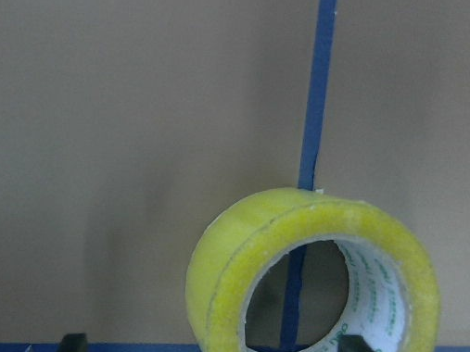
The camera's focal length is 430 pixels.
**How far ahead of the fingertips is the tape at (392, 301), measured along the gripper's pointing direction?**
4.9 centimeters

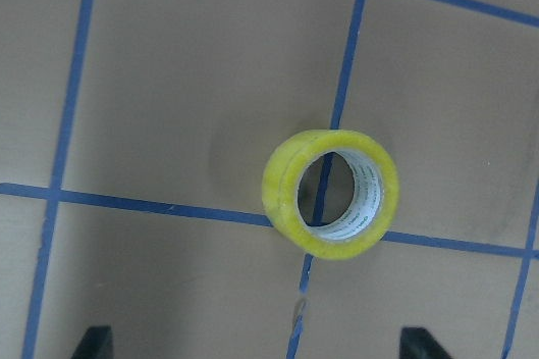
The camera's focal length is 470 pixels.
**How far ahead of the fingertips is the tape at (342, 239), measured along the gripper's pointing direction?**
25.1 centimeters

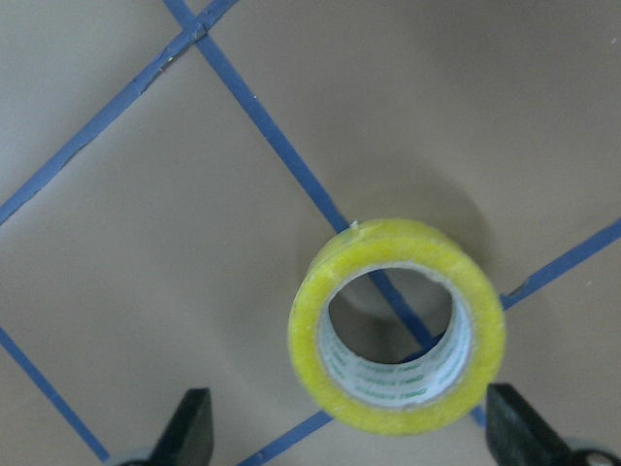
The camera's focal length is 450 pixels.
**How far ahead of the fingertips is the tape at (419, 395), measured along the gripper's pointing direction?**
8.5 centimeters

